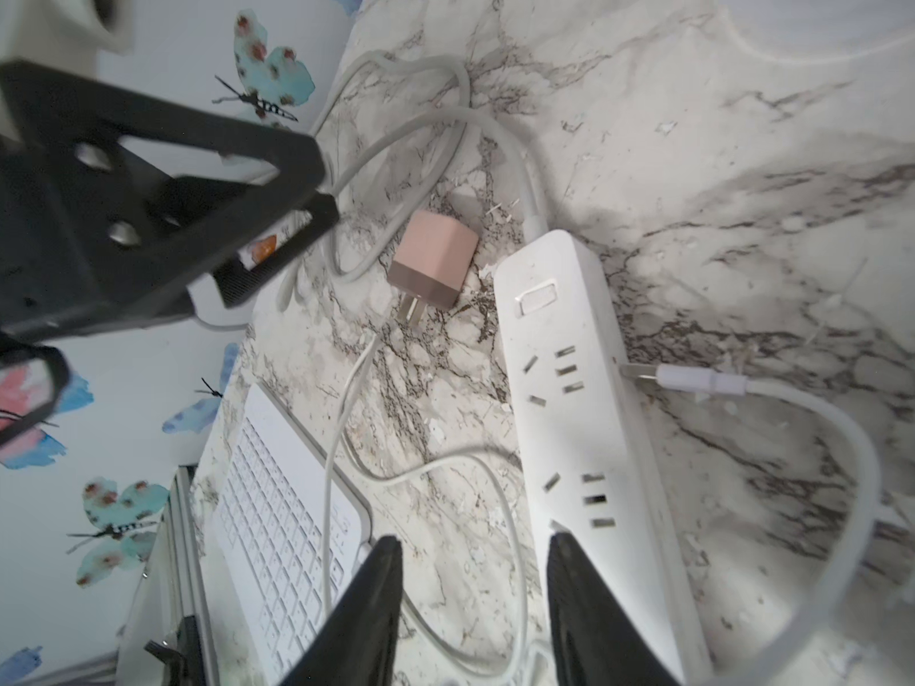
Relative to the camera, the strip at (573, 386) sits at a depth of 14cm.
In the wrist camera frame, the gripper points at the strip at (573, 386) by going up.
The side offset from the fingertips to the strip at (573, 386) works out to 4cm right.
